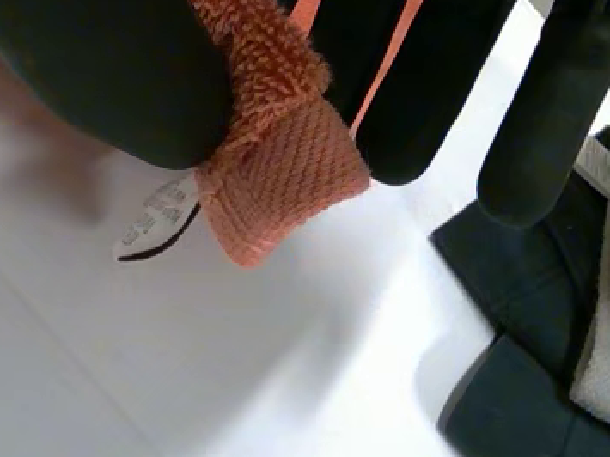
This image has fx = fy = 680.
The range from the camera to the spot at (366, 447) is 0.187 m.
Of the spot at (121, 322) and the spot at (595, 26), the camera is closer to the spot at (595, 26).
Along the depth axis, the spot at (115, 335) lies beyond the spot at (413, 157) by 0.029 m.
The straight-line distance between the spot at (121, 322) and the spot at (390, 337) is 0.091 m.
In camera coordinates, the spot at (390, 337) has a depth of 0.216 m.
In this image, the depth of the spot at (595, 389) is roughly 0.202 m.
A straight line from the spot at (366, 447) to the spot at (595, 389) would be 0.072 m long.
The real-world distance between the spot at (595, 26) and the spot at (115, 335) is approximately 0.119 m.
